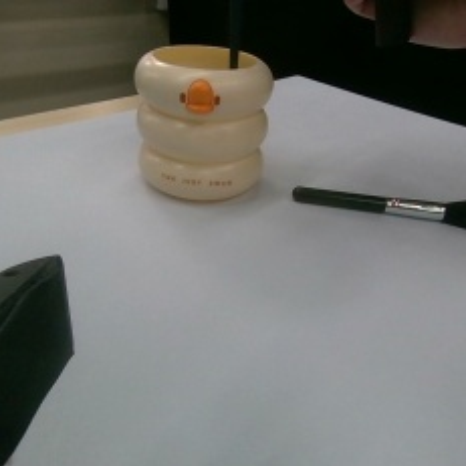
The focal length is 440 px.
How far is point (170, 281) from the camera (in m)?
0.264
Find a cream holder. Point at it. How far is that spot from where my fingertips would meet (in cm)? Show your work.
Where the fingertips would meet: at (269, 272), depth ≈ 11.4 cm
Cream holder: at (200, 113), depth ≈ 29.5 cm
Forward = object depth − fingertip depth = 29.5 − 11.4 = 18.1 cm
Right of the fingertips ≈ -3.1 cm
Down from the fingertips ≈ -9.5 cm
Straight-line distance = √(forward² + right² + down²) = √(18.1² + (-3.1)² + (-9.5)²) = 20.7 cm
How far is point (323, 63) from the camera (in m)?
1.235
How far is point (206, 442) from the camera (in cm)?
18.1
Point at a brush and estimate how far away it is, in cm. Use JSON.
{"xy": [458, 214], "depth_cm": 33.6}
